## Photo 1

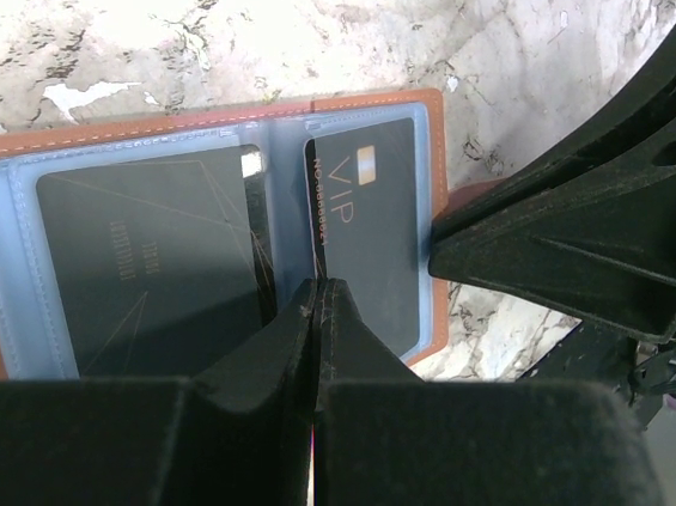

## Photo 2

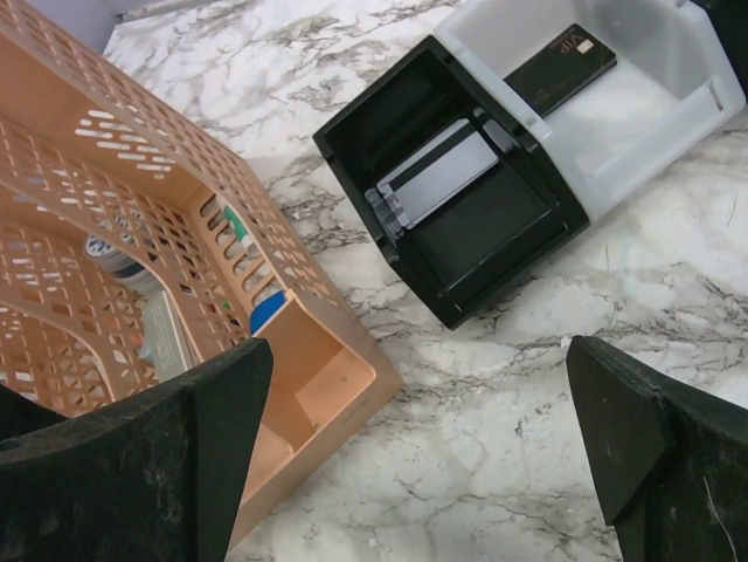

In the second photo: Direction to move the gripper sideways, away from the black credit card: left.
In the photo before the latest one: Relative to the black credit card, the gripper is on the right.
